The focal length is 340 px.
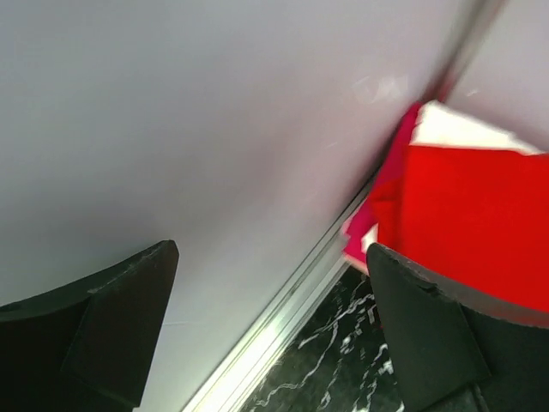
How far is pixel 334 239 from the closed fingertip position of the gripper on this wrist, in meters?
0.300

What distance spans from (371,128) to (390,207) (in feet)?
0.294

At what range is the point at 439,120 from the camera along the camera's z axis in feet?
1.264

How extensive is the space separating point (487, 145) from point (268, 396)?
0.397 metres

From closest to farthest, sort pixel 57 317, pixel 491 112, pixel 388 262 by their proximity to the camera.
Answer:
pixel 57 317, pixel 388 262, pixel 491 112

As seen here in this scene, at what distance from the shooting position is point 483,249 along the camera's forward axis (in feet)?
1.106

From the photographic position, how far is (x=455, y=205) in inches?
13.48

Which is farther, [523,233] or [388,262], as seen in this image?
[523,233]

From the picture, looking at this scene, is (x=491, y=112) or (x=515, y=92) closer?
(x=515, y=92)

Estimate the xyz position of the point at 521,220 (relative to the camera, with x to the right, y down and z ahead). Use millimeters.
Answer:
(250, 11, 337)

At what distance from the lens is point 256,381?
1.365 feet

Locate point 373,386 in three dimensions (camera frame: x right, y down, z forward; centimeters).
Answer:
(11.8, 21.5, 40.1)

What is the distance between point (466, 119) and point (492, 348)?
1.286ft

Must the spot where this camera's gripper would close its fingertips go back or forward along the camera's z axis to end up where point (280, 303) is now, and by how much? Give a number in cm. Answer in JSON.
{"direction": "forward", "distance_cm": 27.1}

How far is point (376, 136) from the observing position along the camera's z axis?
349 millimetres

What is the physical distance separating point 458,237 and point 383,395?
0.210 metres

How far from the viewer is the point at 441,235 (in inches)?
13.42

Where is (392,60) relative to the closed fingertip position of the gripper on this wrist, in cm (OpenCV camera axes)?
(9.0, -13.2, 10.2)

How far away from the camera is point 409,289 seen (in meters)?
0.106

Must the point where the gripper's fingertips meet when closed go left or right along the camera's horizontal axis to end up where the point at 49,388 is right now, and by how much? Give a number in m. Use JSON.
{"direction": "left", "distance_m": 0.046}

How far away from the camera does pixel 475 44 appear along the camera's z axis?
0.349 meters

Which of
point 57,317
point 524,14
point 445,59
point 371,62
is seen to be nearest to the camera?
point 57,317

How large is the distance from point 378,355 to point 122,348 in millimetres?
384

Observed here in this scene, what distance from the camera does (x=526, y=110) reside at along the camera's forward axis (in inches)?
15.29

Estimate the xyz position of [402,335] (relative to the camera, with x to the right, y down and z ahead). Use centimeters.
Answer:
(4.3, 4.3, 11.2)

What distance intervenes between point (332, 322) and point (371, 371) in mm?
73

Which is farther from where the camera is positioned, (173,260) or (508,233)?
(508,233)
